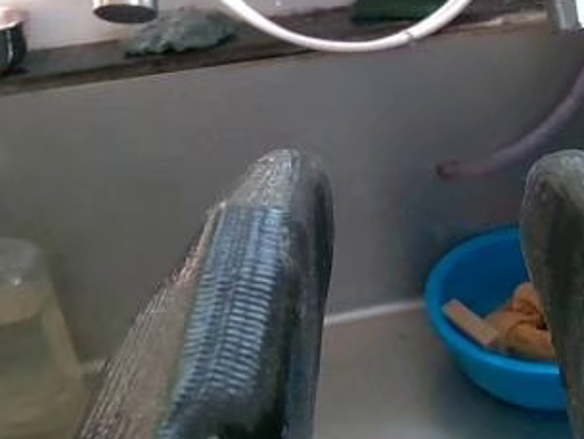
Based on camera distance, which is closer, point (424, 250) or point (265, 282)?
point (265, 282)

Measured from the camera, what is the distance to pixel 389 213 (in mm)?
567

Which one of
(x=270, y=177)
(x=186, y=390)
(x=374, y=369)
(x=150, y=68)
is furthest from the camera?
(x=374, y=369)

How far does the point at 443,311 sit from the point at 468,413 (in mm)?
69

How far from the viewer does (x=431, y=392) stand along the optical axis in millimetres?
534

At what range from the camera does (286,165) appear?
91mm

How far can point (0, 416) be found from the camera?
0.541m

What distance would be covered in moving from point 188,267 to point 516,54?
0.495 metres

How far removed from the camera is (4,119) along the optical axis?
501 millimetres

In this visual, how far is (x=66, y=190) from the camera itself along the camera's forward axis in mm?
527

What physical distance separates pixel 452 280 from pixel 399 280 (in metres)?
0.055

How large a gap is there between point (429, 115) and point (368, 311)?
165mm

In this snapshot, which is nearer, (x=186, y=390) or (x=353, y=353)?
(x=186, y=390)

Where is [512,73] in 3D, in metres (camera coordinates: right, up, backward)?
(0.159, 0.105, -0.526)

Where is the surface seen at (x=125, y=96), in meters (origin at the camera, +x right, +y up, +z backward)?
(-0.108, 0.081, -0.503)

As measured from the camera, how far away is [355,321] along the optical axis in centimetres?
60.3

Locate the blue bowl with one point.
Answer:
(493, 321)

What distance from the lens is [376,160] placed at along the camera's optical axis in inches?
21.49
